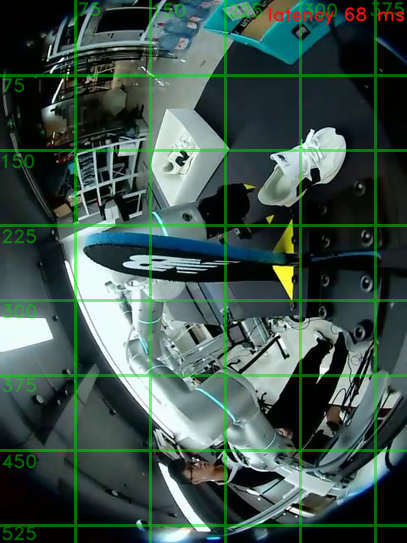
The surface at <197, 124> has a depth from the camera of 1.8 ft.
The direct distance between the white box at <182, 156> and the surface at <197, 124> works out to 0.6 ft.
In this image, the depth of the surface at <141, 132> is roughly 8.2 ft.
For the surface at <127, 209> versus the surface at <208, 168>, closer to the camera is the surface at <208, 168>.
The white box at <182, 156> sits 2.4 ft from the camera.
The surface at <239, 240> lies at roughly 2.5 ft from the camera.
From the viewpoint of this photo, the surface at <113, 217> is 10.9 ft away.
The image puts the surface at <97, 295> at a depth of 12.7 ft.
